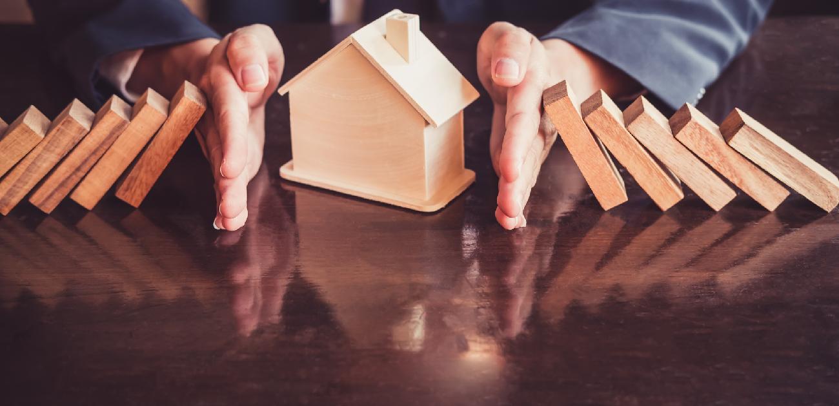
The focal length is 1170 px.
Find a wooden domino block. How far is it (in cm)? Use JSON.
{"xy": [584, 145], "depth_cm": 62.7}
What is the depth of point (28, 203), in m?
0.65
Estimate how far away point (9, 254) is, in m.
0.60
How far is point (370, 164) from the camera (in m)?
0.65
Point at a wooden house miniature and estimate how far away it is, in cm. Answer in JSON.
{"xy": [382, 119], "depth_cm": 63.3}
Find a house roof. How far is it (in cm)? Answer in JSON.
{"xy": [406, 77], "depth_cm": 61.9}
